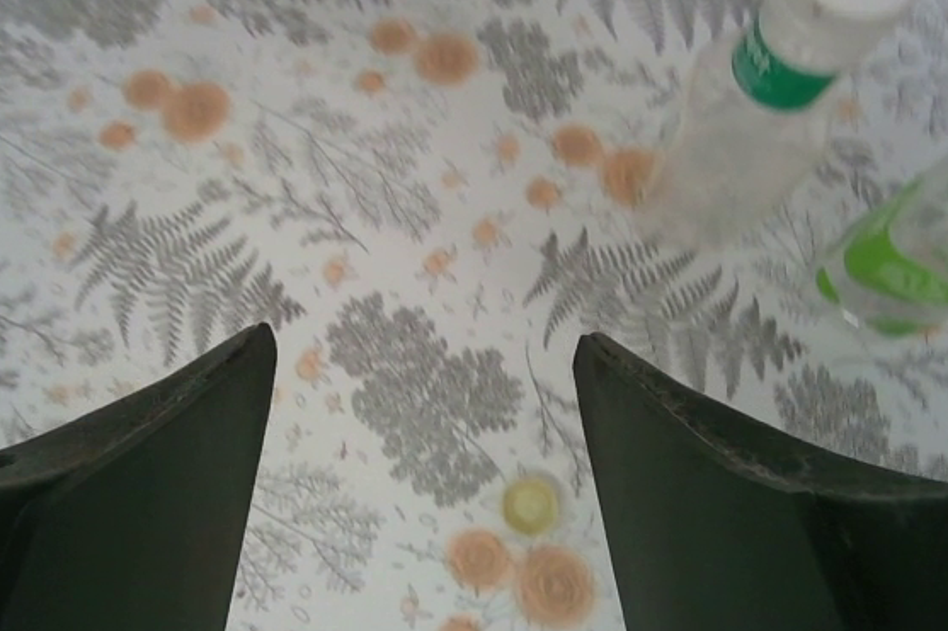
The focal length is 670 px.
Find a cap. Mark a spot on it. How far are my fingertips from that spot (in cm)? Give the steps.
Where the fingertips would meet: at (422, 342), depth ≈ 14.9 cm
Cap: at (531, 504), depth ≈ 35.9 cm
Ahead = object depth - fingertip depth = 35.9 - 14.9 = 21.0 cm
Right of the fingertips ≈ 5.6 cm
Down from the fingertips ≈ 11.4 cm
Straight-line distance = √(ahead² + right² + down²) = √(21.0² + 5.6² + 11.4²) = 24.5 cm
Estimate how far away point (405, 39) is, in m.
0.457
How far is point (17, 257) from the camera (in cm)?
43.0
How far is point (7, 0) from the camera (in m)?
0.497
